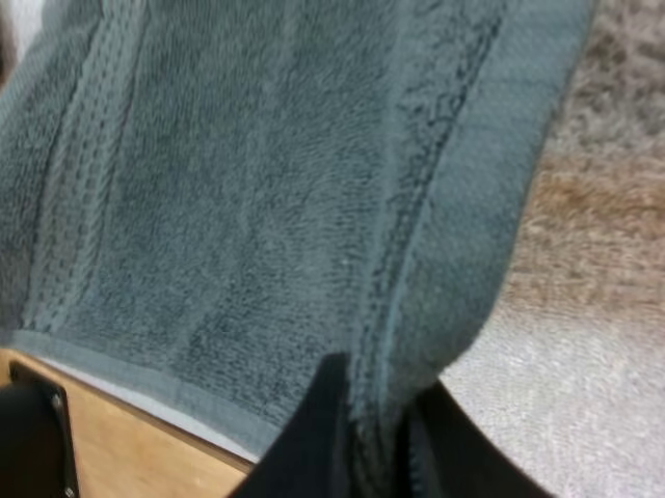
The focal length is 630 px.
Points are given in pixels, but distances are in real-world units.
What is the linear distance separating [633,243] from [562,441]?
6.5 centimetres

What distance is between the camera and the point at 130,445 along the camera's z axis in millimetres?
372

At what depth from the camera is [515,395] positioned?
0.203 m

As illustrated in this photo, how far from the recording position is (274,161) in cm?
25.1

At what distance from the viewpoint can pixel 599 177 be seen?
0.578 feet

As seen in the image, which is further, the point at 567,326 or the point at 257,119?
the point at 257,119

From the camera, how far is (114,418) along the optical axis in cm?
37.6

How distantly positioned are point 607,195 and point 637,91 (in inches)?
1.10

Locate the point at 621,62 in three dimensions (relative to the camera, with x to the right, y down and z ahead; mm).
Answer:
(74, -51, 167)

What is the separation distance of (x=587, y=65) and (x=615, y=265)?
0.181 ft

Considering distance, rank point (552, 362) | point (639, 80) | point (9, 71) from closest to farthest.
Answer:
point (639, 80) < point (552, 362) < point (9, 71)

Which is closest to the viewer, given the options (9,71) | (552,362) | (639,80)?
(639,80)

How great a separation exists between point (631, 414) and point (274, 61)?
17.2cm

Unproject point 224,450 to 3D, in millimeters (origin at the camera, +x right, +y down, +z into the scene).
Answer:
(-57, 96, 316)

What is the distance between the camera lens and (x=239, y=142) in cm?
26.2

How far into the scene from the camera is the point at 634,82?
0.166 m

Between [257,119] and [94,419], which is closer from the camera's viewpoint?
[257,119]

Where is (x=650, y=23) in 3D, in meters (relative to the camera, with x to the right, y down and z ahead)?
(0.079, -0.060, 0.161)

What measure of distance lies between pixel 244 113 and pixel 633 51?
0.484ft

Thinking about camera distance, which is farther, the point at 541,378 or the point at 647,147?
the point at 541,378

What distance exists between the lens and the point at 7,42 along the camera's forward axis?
371 mm

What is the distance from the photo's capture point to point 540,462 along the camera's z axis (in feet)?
0.659

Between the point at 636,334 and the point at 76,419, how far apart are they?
0.352 m
